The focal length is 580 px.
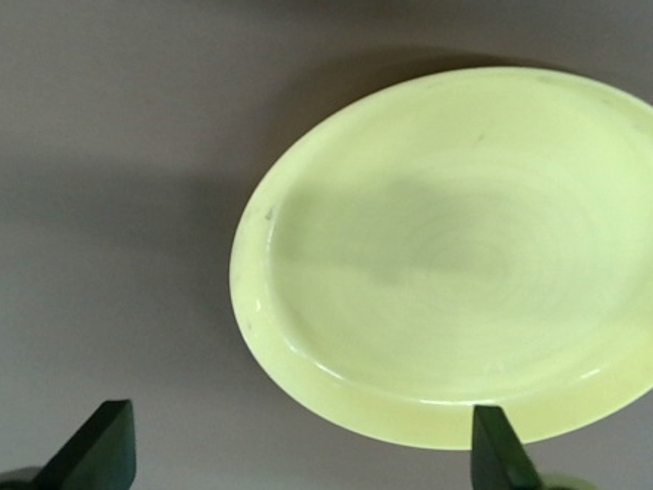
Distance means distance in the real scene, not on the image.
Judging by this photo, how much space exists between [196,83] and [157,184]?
46 mm

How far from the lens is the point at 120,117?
20.4 cm

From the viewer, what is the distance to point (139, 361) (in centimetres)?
28.0

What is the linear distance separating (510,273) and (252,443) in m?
0.17

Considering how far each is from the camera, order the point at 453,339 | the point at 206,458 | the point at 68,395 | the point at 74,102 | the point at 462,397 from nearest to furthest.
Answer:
the point at 74,102 → the point at 453,339 → the point at 462,397 → the point at 68,395 → the point at 206,458

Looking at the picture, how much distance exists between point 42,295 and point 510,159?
0.21 m

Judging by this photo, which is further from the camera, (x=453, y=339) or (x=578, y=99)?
(x=453, y=339)

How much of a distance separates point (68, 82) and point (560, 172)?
17.5 centimetres

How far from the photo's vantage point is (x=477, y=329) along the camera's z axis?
0.815ft

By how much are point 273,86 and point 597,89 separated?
105mm

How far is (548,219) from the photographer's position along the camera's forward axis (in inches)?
8.38

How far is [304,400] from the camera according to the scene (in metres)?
0.26

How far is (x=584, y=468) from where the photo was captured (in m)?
0.31

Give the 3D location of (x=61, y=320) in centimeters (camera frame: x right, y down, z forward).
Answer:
(-12.1, 3.4, 26.7)

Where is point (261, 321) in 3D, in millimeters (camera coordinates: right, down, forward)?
(-27, 31, 240)

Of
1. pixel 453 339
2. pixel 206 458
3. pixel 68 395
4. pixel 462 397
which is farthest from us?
pixel 206 458

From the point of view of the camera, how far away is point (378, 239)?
22.3 centimetres

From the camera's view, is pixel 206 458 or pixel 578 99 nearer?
pixel 578 99

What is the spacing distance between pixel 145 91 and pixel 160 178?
0.04 metres

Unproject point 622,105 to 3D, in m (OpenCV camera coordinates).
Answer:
(0.095, -0.044, 0.177)

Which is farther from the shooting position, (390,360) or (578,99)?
(390,360)

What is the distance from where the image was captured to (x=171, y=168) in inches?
8.46

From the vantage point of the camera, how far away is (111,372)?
287 millimetres
